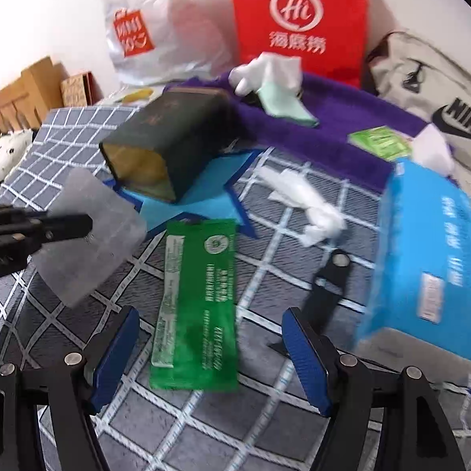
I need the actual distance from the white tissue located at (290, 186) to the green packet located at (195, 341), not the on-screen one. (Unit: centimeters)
14 cm
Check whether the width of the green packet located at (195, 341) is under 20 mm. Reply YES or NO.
NO
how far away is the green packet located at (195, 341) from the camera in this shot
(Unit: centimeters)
15 cm
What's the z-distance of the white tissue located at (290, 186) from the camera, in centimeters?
20 cm
